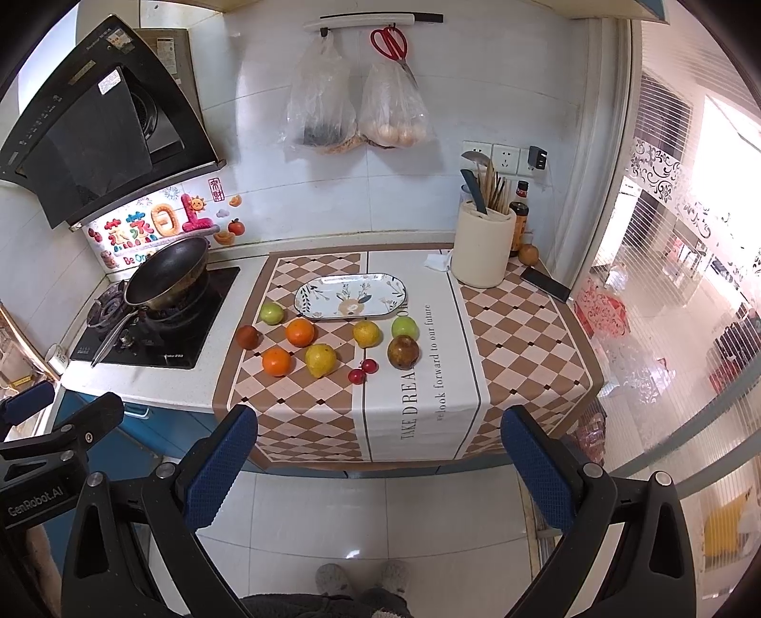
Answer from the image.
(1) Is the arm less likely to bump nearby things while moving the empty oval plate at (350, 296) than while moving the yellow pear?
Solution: no
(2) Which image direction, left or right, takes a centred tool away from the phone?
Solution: left
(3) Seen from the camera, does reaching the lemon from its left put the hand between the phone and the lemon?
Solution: no
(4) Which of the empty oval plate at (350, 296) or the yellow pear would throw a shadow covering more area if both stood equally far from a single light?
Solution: the empty oval plate
